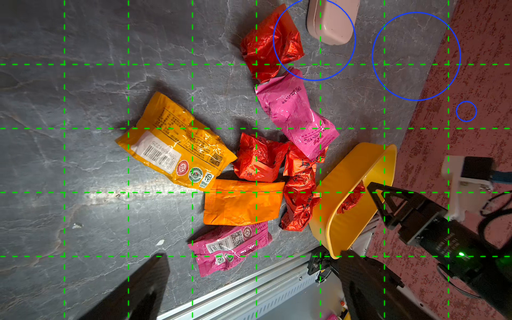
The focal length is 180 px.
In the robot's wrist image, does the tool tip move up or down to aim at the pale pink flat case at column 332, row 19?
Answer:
Up.
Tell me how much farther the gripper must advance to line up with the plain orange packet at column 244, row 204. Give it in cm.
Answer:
12.0 centimeters.
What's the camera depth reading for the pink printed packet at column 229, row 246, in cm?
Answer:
23.4 centimeters.
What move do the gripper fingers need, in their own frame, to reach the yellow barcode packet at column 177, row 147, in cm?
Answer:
Left by 6.9 centimeters, up by 2.3 centimeters, forward by 8.7 centimeters.
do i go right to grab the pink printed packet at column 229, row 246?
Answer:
No.
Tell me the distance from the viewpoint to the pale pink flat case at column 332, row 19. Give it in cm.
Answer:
22.3 centimeters.
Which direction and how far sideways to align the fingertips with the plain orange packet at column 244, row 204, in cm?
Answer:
Left by 1.2 centimeters.
